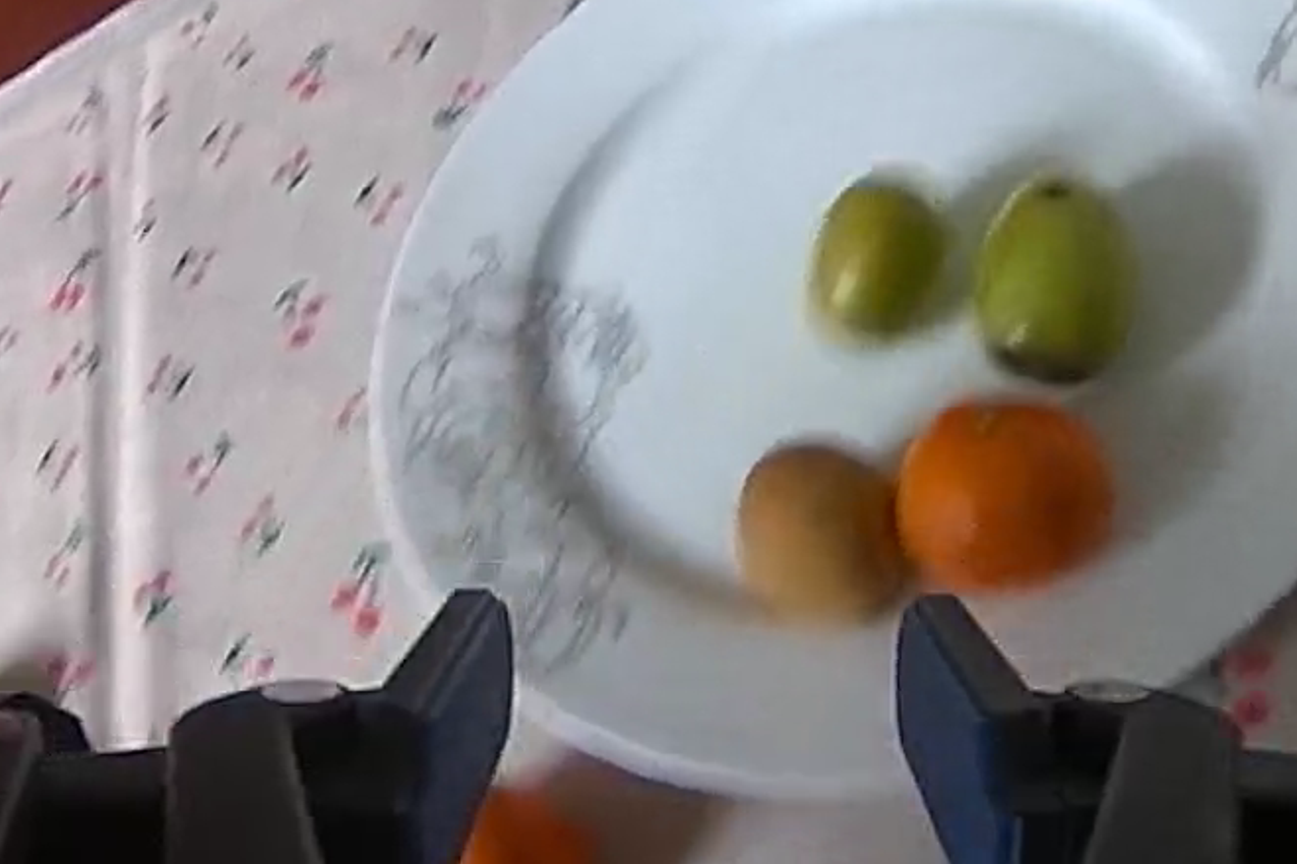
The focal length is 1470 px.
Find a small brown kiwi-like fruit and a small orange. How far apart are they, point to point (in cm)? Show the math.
Small brown kiwi-like fruit: at (817, 536), depth: about 22.1 cm
Small orange: at (1004, 483), depth: about 20.8 cm
Difference across the image: about 2.8 cm
Depth difference = 22.1 - 20.8 = 1.3 cm
Distance = sqrt(difference across the image^2 + depth difference^2) = sqrt(2.8^2 + 1.3^2) = 3.1 cm
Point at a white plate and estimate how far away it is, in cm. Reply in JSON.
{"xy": [599, 331], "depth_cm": 28.9}
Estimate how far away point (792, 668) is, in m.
0.226
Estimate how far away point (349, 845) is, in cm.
9.4
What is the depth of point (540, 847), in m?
0.216
